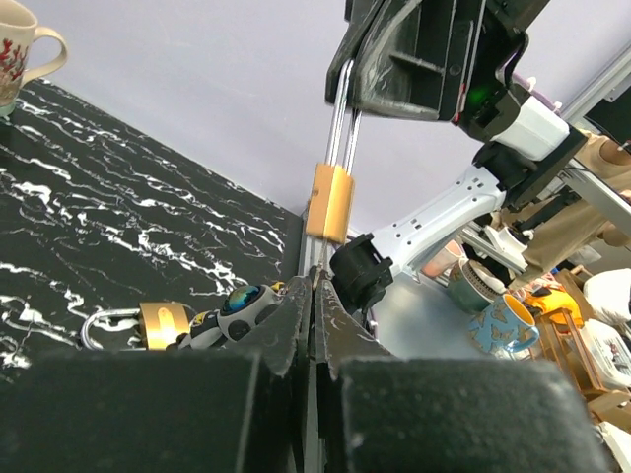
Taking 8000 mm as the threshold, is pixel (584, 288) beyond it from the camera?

No.

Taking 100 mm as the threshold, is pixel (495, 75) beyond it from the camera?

Yes.

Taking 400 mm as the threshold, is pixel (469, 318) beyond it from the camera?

Yes.

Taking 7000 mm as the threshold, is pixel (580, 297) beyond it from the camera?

No.

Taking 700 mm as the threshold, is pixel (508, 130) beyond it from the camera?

No.

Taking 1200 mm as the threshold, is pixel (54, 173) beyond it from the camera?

No.

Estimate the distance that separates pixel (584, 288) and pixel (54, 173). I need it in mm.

Around 4026 mm.

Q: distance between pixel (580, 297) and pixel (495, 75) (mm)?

Around 3668 mm.

